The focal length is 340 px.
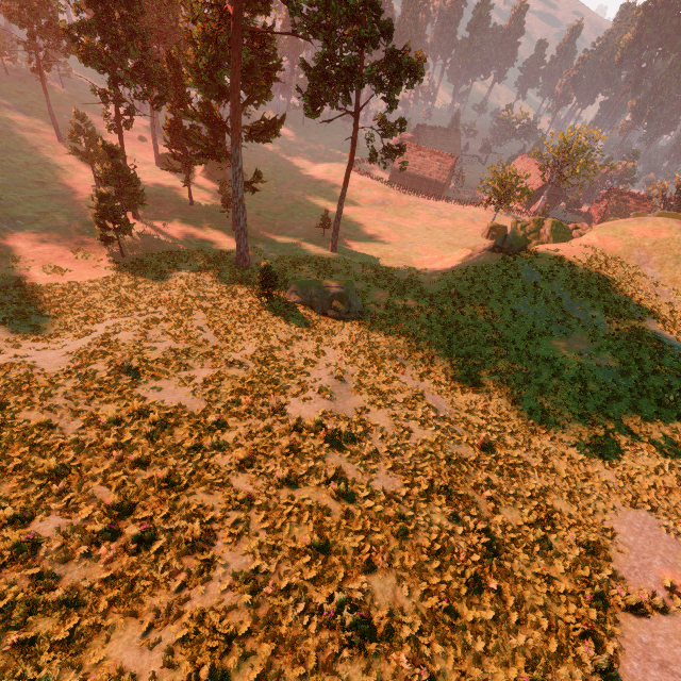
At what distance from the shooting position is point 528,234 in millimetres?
31953

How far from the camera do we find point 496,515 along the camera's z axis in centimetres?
1127

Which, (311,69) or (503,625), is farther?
(311,69)

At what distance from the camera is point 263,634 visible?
6.62 metres

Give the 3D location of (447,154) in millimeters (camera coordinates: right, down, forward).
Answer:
(22966, -39876, 73125)

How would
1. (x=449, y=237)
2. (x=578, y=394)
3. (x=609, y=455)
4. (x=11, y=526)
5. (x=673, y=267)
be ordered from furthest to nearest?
(x=449, y=237)
(x=673, y=267)
(x=578, y=394)
(x=609, y=455)
(x=11, y=526)

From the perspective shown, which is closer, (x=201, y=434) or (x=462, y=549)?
(x=462, y=549)

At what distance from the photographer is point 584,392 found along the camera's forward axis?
19453 millimetres

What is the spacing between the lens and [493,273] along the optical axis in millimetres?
29609

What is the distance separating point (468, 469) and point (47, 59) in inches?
2724

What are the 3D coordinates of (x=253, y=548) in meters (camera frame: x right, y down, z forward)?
(-2.06, 4.94, 8.09)

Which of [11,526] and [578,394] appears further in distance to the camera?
[578,394]

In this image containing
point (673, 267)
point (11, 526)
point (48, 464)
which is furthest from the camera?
point (673, 267)

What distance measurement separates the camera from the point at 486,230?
52344 millimetres

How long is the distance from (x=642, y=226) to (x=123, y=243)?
50.2 m

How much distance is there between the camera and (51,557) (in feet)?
24.0

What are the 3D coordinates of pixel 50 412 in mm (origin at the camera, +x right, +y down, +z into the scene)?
(-9706, 2404, 11398)

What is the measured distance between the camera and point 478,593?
28.3 ft

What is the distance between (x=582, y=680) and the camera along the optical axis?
7582 mm

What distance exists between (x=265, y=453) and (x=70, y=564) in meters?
5.26

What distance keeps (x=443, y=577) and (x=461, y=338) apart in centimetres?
1814

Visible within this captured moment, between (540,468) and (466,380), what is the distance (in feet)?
22.8

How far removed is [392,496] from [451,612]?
3092mm
